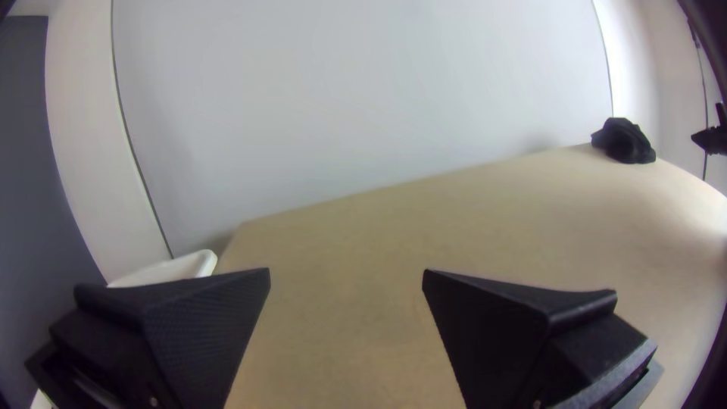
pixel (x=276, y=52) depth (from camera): 21.2 in
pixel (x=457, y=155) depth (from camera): 26.7 in
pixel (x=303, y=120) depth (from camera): 24.1 in
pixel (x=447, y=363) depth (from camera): 6.4 in
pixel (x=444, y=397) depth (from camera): 5.4 in
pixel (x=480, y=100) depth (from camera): 24.3 in
